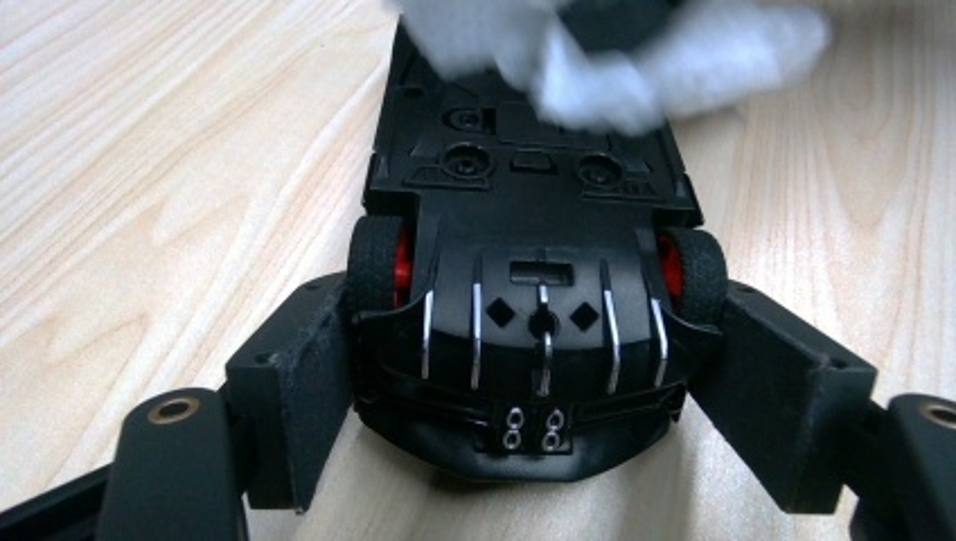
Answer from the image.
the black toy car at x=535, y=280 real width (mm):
60
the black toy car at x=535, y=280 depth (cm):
7.6
